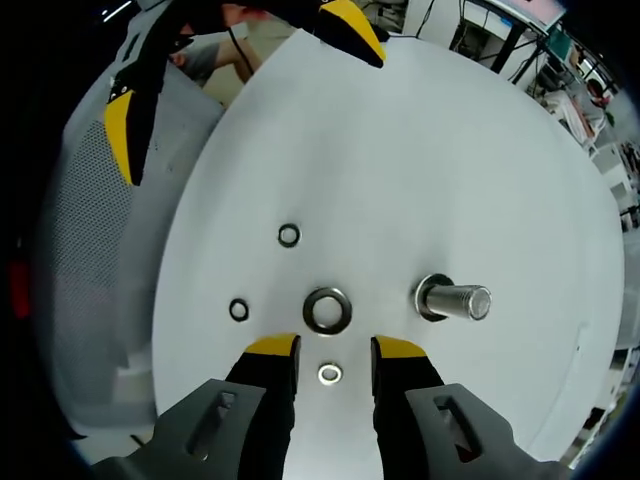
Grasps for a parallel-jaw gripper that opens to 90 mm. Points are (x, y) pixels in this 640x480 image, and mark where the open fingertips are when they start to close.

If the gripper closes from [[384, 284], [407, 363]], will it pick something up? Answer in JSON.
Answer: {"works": false, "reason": "misses"}

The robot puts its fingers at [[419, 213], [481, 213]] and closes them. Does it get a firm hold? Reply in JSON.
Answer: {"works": false, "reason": "misses"}

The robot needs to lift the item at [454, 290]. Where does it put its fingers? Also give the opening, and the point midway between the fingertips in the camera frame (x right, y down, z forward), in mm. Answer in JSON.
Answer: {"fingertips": [[441, 337], [452, 262]], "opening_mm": 47, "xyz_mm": [74, 34, 112]}

